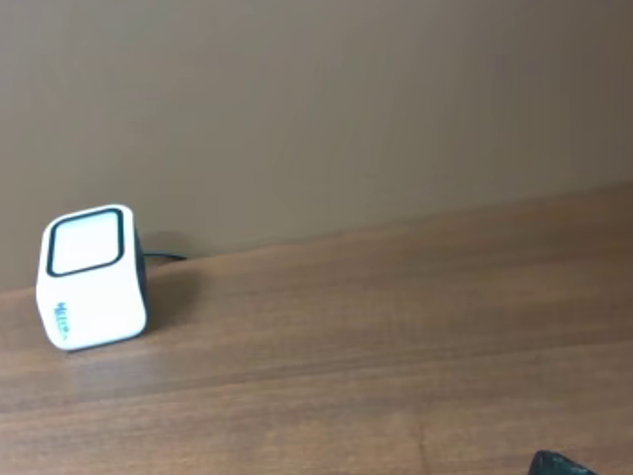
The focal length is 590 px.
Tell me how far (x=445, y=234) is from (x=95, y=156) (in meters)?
0.359

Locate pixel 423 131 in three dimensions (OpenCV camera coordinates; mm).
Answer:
(103, -104, 604)

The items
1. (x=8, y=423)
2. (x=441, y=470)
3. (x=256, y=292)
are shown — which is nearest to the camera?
(x=441, y=470)

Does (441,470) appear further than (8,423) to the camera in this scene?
No

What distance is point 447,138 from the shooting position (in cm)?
60.9

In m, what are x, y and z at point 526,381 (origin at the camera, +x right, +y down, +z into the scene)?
(0.130, 0.091, 0.385)

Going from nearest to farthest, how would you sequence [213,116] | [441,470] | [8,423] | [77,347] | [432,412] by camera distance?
1. [441,470]
2. [432,412]
3. [8,423]
4. [77,347]
5. [213,116]

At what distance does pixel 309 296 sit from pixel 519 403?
0.684 ft

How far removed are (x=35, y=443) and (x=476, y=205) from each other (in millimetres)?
476

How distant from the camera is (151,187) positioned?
23.69 inches

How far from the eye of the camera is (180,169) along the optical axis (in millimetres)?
596

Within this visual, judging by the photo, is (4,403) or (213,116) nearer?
(4,403)

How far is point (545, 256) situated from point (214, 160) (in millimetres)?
318

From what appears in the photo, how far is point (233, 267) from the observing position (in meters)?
0.599

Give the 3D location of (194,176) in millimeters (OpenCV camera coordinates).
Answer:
(-127, -63, 601)

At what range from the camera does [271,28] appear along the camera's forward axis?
55.1 centimetres

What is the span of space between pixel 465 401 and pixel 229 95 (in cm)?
35.7

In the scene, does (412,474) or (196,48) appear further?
(196,48)

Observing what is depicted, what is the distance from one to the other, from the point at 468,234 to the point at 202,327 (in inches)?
10.65

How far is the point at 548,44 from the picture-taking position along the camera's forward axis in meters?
0.582

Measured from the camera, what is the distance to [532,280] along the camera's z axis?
496 mm

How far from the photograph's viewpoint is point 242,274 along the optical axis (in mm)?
582

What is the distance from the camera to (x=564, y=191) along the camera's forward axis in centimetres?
64.3
